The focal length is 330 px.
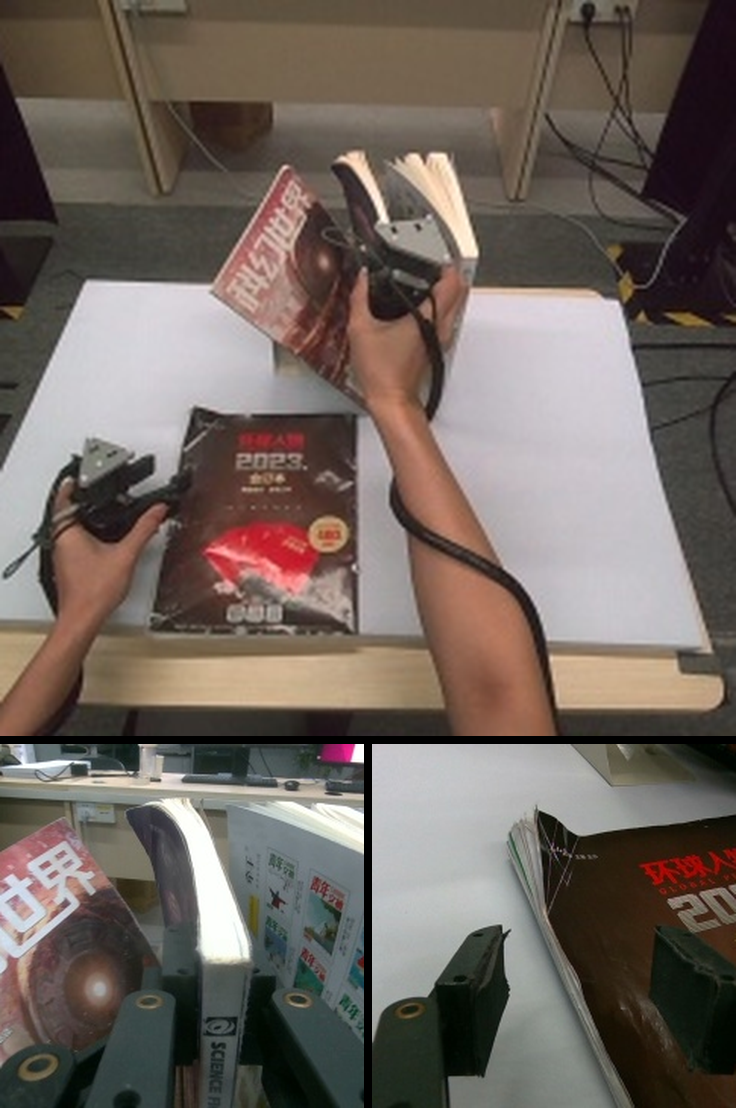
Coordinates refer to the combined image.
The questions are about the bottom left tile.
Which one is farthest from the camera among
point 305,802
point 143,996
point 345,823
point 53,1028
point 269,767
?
point 269,767

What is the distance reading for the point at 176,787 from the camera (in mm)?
1432

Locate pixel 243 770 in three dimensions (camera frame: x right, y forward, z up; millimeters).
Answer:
(319, 1720, 810)

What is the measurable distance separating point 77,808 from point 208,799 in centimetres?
57.3

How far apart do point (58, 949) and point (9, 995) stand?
38mm

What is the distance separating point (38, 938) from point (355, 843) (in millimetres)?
172

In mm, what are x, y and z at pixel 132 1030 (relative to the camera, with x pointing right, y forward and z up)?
(-9, 62, -19)

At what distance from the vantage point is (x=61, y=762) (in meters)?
1.713

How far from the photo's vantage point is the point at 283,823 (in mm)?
157

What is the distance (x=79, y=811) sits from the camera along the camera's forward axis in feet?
4.727

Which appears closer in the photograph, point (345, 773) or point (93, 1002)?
point (93, 1002)

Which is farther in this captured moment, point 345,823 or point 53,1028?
point 53,1028

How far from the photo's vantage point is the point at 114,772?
1787 mm

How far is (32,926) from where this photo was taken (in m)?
0.196

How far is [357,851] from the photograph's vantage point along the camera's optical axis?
4.66 inches

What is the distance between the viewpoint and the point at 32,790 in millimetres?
1413

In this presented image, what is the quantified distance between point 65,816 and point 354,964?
154.2 cm
